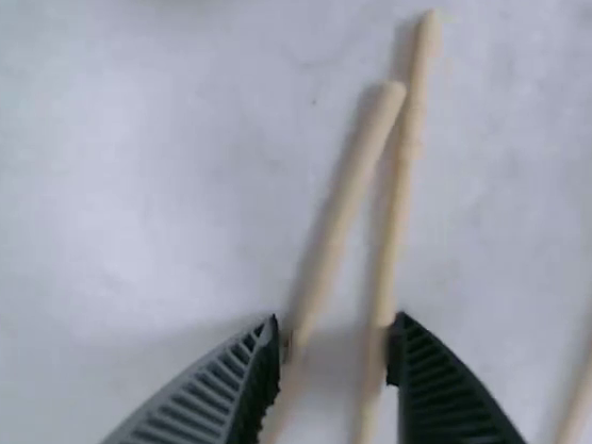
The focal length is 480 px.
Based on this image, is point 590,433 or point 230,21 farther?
point 590,433

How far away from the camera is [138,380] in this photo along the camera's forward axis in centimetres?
14.1

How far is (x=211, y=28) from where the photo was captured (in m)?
0.10

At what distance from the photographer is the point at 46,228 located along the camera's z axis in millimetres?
123

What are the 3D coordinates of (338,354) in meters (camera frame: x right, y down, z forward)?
(0.012, 0.038, 0.136)

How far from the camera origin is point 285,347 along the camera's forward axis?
0.445 ft

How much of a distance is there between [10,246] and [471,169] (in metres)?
0.12

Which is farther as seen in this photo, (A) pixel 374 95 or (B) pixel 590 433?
(B) pixel 590 433

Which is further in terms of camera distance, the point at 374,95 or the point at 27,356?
the point at 27,356

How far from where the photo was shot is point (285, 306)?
0.13 metres

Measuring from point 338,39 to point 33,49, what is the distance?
0.215ft

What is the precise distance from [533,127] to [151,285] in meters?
0.10

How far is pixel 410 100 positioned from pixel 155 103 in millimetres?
57

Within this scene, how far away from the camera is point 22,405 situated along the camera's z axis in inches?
5.76

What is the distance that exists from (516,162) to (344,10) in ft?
0.17

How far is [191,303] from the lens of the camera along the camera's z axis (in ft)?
0.43

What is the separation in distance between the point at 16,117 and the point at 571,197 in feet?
0.43

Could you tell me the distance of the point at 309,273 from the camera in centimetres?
12.6

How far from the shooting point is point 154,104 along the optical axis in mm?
110

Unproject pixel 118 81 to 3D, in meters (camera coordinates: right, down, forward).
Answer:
(-0.039, -0.031, 0.108)

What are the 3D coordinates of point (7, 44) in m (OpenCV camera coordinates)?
(-0.062, -0.038, 0.105)
